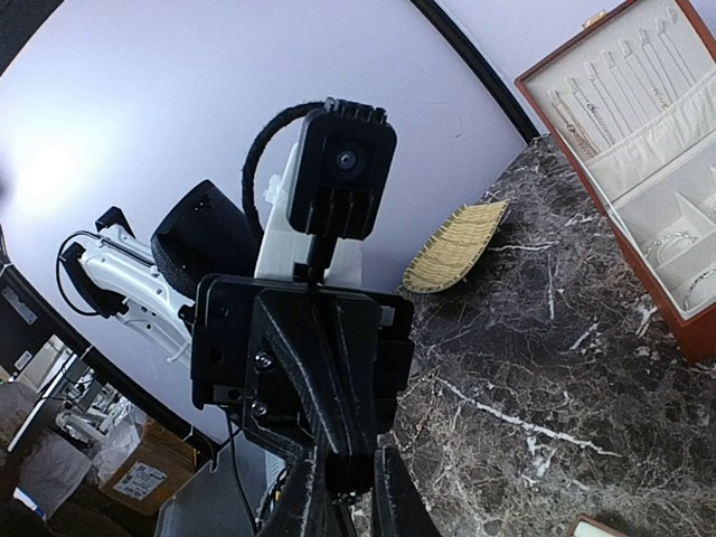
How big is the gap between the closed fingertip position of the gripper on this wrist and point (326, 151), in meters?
0.11

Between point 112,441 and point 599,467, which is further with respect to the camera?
point 112,441

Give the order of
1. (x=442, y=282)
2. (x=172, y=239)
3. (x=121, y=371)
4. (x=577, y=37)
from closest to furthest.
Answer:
(x=172, y=239)
(x=577, y=37)
(x=442, y=282)
(x=121, y=371)

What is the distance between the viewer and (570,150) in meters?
0.34

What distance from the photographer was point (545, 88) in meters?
0.33

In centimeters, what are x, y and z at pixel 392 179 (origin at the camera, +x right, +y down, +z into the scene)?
(8.9, -17.8, 74.7)

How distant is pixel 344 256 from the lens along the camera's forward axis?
181 millimetres

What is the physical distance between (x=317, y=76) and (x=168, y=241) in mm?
584

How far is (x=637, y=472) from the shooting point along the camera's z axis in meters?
0.20

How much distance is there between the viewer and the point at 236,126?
0.66 meters

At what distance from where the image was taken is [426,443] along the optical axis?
39.0 centimetres

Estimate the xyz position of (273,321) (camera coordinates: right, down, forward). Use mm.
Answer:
(-26, 19, 135)

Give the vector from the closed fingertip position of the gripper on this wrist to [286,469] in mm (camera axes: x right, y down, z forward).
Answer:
(-90, 246, 422)

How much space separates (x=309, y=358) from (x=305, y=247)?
0.220ft

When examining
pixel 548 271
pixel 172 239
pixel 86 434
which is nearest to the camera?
pixel 172 239

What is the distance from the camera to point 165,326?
0.44 metres

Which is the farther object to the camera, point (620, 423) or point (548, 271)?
point (548, 271)

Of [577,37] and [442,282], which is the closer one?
[577,37]

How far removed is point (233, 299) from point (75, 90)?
0.73 meters

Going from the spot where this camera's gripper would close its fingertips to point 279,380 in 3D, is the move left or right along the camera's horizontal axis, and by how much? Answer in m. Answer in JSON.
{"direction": "left", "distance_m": 0.028}

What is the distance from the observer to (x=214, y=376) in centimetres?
15.9

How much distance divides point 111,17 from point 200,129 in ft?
1.07

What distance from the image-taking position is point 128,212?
0.64 meters

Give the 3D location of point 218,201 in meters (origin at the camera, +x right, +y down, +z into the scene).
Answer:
(-0.080, -0.042, 0.228)

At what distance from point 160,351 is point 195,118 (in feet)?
1.52

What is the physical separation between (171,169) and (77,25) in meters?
0.39

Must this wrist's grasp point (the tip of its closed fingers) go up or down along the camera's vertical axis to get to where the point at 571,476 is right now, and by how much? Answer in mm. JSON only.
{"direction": "down", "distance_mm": 114}
